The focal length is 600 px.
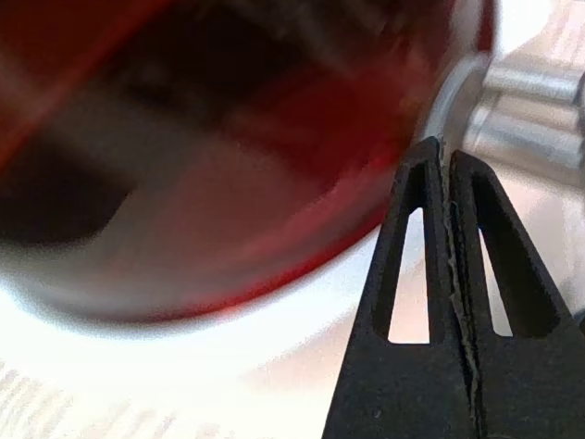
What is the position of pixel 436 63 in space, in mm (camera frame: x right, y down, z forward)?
(32, -35, 132)

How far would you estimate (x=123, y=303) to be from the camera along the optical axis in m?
0.15

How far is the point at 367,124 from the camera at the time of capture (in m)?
0.13

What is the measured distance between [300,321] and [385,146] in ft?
0.15

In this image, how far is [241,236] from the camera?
0.14 meters

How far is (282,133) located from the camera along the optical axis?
12.2 cm

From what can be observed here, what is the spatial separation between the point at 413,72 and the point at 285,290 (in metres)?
0.06

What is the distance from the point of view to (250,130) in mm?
119

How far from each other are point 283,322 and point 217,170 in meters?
0.04

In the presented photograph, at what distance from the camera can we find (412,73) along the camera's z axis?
128 mm

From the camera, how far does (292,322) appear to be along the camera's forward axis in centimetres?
14.1

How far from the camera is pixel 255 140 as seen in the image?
121mm

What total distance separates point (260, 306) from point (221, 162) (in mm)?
40

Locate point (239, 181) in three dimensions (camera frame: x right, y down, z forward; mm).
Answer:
(-10, -8, 126)

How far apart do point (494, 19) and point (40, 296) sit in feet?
0.46

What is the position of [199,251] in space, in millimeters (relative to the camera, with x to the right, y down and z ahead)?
(-20, 7, 138)

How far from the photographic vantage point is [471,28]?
0.14 m
